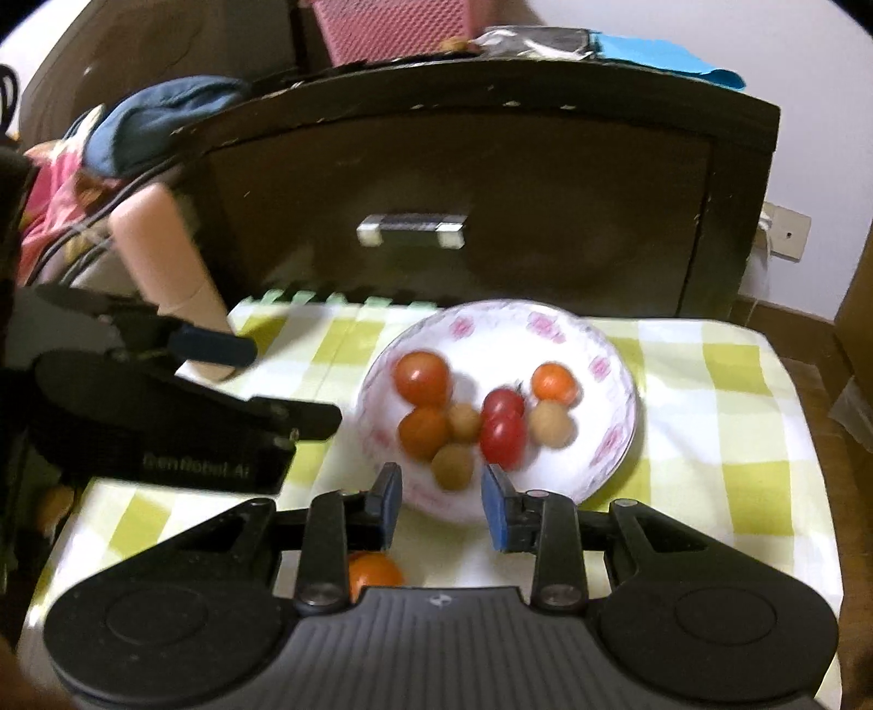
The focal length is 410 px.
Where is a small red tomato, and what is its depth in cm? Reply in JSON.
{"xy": [501, 439], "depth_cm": 23.5}
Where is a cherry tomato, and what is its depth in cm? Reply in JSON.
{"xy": [423, 376], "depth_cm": 26.3}
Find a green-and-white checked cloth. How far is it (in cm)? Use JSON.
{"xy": [723, 454], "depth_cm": 22.7}
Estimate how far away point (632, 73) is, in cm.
18.0
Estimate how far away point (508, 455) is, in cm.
23.5
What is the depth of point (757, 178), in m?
0.191
